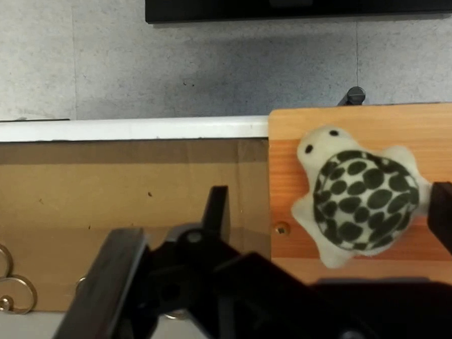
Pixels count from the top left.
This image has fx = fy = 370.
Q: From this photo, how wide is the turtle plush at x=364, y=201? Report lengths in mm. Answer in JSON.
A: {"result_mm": 64}
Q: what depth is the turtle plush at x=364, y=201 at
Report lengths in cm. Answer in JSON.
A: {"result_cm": 16.4}
